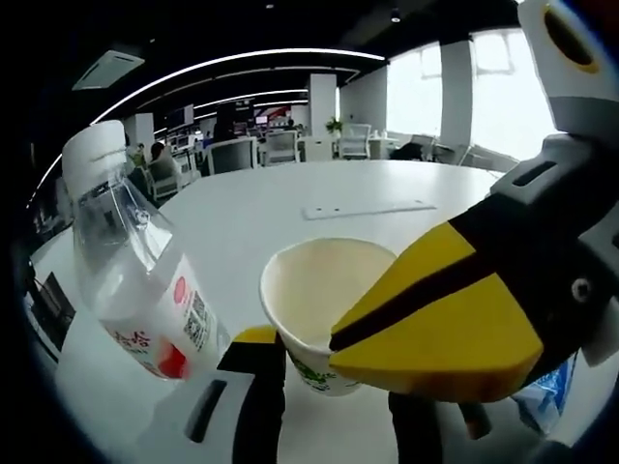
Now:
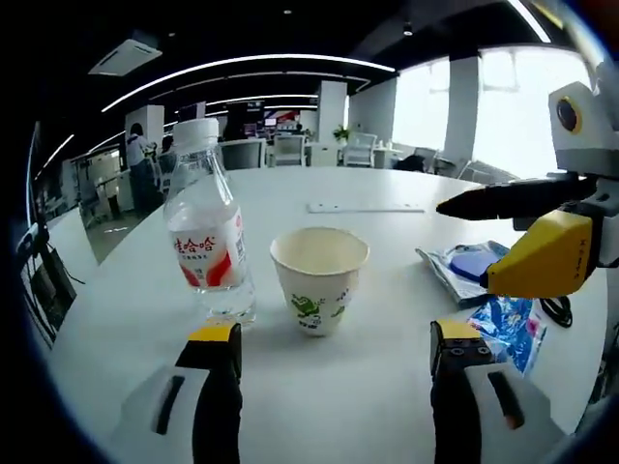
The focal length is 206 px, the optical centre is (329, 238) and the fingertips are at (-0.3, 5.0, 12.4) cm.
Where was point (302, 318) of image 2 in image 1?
[308, 379]
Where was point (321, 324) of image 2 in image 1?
[330, 390]
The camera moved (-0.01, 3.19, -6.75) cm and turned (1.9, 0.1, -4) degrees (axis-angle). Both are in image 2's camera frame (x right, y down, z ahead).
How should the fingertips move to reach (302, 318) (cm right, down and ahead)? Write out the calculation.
Match in image 1: (308, 379)
Lens distortion: too large to triangulate
Depth ≈ 16.0 cm
Right of the camera ≈ -2.3 cm
Down from the camera ≈ 6.6 cm
From the fingertips = (right, down, depth) − fingertips = (-2.3, 6.6, 16.0) − (-0.3, 5.0, 12.4) = (-2.0, 1.6, 3.6) cm
Would closing now pinch that exact spot? no
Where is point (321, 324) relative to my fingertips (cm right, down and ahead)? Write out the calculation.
Match in image 1: (330, 390)
Lens distortion: too large to triangulate
Depth ≈ 16.1 cm
Right of the camera ≈ -0.7 cm
Down from the camera ≈ 7.2 cm
From the fingertips = (right, down, depth) − fingertips = (-0.7, 7.2, 16.1) − (-0.3, 5.0, 12.4) = (-0.4, 2.2, 3.7) cm
Would closing now pinch that exact spot? no
